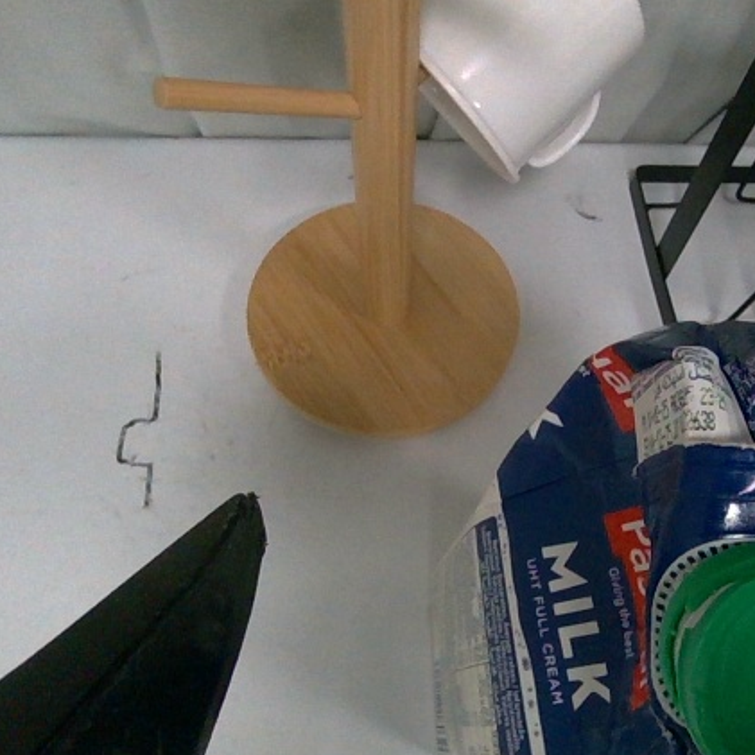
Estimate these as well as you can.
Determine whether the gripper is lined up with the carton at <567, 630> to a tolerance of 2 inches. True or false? false
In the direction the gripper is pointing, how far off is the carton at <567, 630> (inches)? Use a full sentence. The along-axis distance from the fingertips to the carton at <567, 630> works out to 1.6 inches.
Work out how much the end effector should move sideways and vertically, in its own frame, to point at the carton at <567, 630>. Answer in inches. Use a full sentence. Aligning the claw with the carton at <567, 630> in the end effector's frame takes 0.5 inches right and 3.0 inches down.
